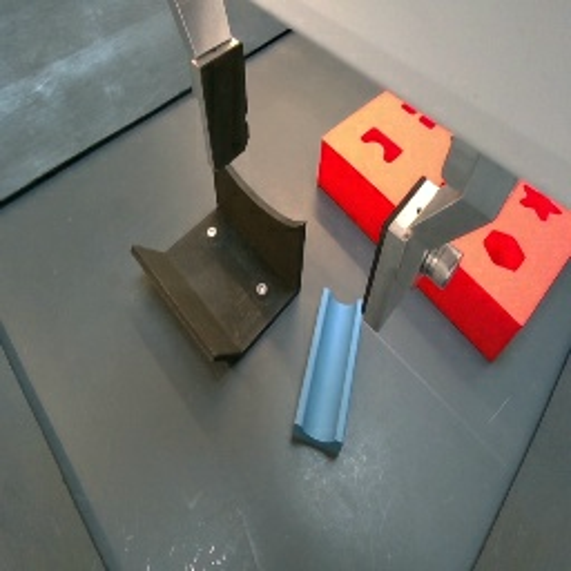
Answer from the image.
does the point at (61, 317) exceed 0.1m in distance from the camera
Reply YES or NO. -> YES
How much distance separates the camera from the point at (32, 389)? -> 0.294m
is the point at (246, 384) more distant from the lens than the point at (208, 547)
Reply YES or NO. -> YES
